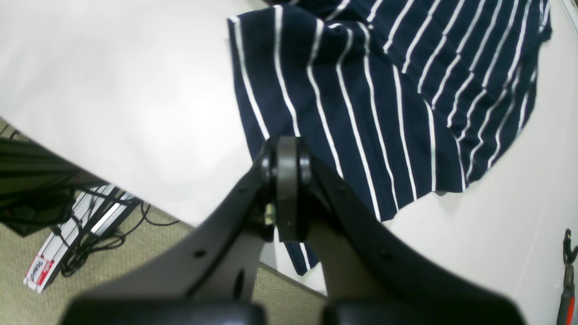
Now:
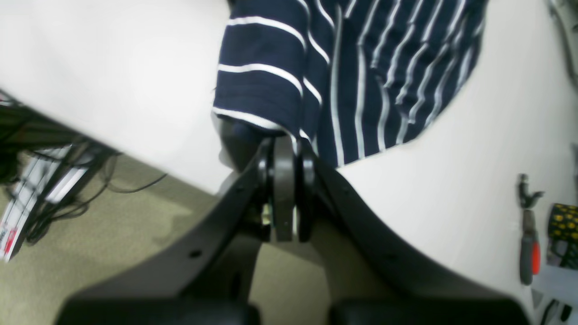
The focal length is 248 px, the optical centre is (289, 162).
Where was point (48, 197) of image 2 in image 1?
[92, 229]
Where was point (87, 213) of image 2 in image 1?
[123, 245]
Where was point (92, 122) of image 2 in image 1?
[168, 195]
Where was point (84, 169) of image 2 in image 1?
[126, 204]
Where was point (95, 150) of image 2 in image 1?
hidden
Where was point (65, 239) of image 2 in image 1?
[101, 271]
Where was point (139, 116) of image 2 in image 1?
[206, 188]
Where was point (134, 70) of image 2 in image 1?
[205, 149]
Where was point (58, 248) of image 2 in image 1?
[93, 279]
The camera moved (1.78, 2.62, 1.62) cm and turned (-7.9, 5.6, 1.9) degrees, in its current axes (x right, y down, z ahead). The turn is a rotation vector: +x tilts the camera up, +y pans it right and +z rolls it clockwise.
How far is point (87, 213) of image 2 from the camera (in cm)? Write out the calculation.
Match in image 1: (123, 245)
Lens distortion: small
Without the rotation = (123, 245) rotated by (7.9, -5.6, -1.9) degrees = (95, 219)
Disparity in x = 95 - 87 = 8 px, too small to triangulate
Depth ~ 80.2 cm
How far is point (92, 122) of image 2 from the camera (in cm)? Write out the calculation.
Match in image 1: (168, 195)
Lens distortion: small
Without the rotation = (168, 195) rotated by (7.9, -5.6, -1.9) degrees = (138, 166)
Disparity in x = 138 - 92 = 46 px
Pixels from centre = 138 - 289 = -151 px
Depth = (focal length * move right - pixels from centre * move ahead) / disparity = (248 * 1.78 - (-151) * 1.62) / 46 = (441.44 - (-244.62)) / 46 = 686.06 / 46 = 14.9 cm
